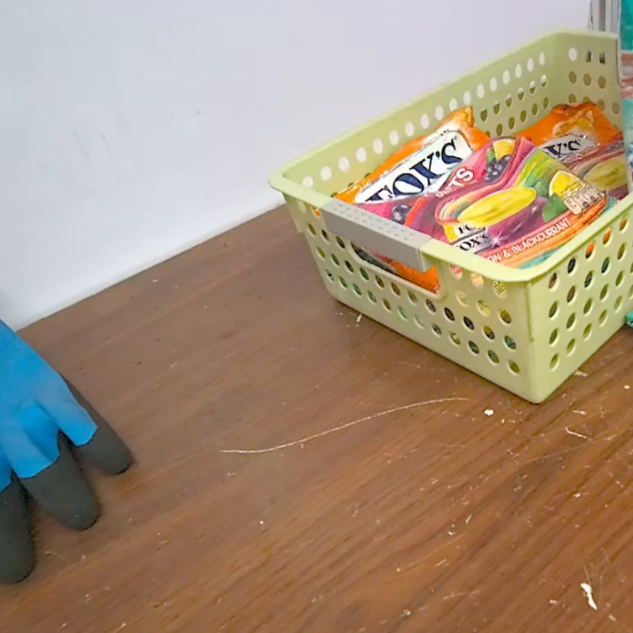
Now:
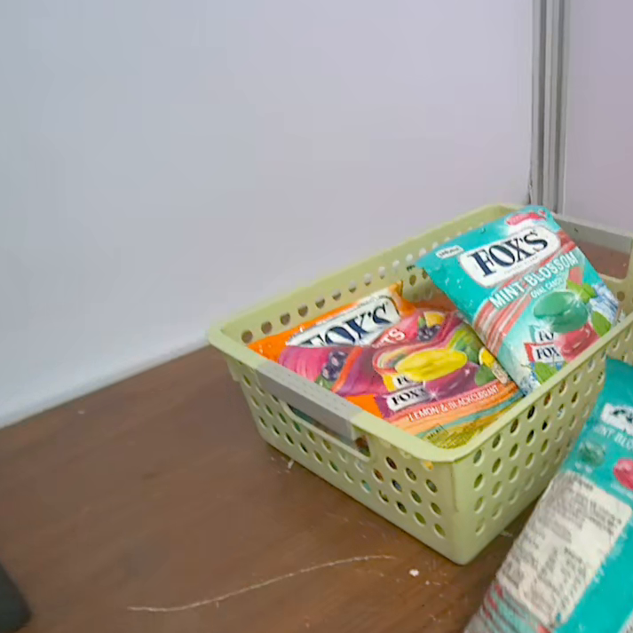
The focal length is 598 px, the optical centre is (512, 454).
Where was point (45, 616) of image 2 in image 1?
[147, 460]
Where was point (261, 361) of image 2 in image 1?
[326, 200]
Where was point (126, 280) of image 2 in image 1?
[181, 145]
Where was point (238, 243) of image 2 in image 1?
[286, 100]
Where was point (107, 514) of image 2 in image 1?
[191, 370]
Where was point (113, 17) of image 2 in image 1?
out of view
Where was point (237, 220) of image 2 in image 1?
[283, 73]
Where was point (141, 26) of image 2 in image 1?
out of view
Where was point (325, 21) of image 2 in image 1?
out of view
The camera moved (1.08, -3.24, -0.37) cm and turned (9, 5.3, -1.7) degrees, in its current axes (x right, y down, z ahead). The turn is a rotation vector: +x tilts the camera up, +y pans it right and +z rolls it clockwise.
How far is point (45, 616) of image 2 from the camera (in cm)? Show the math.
Same point in image 1: (147, 460)
Lens distortion: small, but non-square pixels can throw off triangulation
Estimated depth ≈ 31.8 cm
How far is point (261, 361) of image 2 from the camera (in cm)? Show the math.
Same point in image 1: (326, 200)
Lens distortion: small, but non-square pixels can throw off triangulation
Estimated depth ≈ 34.8 cm
